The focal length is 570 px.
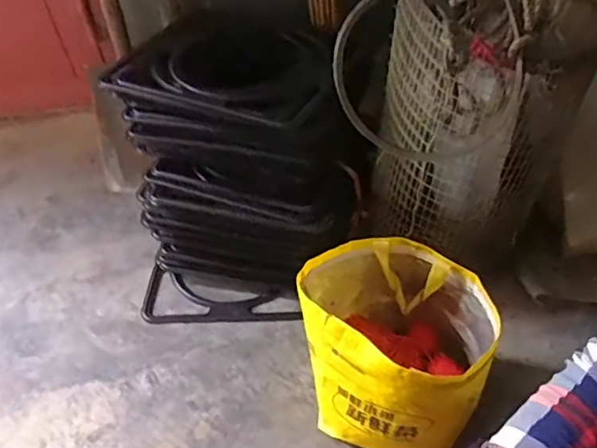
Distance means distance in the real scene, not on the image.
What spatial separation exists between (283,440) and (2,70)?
1.099m

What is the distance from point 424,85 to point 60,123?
102.9 centimetres

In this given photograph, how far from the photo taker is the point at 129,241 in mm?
1194

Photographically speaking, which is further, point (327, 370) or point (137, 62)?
point (137, 62)

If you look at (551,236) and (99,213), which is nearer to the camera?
(551,236)

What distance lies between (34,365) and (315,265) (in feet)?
1.789

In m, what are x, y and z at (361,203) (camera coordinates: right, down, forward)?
(0.114, -0.036, 1.021)

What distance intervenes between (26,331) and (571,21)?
3.282 ft

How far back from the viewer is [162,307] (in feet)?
3.467

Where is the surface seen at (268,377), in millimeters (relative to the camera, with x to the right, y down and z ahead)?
(-48, 256, 954)

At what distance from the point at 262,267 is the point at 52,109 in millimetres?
784

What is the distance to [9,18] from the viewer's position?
1352 millimetres

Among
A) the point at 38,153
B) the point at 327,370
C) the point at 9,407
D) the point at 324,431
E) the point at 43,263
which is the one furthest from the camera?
the point at 38,153

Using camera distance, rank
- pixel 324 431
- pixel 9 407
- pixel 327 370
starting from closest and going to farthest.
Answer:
pixel 327 370, pixel 324 431, pixel 9 407

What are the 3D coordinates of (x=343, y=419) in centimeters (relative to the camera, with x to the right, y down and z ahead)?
(6.6, 27.9, 80.5)

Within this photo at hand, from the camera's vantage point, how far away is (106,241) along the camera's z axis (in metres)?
1.204

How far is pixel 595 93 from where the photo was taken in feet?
3.284

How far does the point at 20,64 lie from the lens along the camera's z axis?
1.414 m

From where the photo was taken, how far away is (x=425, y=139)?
0.823m

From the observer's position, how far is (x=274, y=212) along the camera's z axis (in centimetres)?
92.5

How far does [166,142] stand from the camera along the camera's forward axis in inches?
36.50

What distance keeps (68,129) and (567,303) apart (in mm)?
1196

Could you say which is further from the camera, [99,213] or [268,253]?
[99,213]
